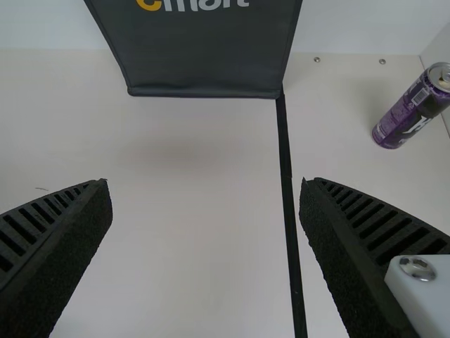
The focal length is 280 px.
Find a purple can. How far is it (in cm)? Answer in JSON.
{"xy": [425, 100], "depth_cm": 38.2}
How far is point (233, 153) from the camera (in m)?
0.49
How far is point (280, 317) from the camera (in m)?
0.38
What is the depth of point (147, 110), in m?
0.52
